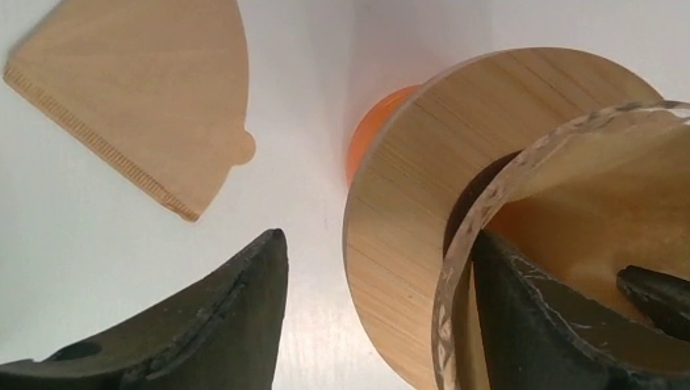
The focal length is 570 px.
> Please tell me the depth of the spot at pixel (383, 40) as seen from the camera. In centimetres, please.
Around 29.2 cm.
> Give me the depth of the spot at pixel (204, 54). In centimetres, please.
Close to 28.3 cm.
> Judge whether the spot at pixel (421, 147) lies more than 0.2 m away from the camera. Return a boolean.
False
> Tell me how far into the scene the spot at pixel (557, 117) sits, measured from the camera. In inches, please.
Close to 6.5 in.
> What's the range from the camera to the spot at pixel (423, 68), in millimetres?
Roughly 298 mm.
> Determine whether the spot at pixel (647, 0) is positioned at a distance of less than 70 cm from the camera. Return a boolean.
True
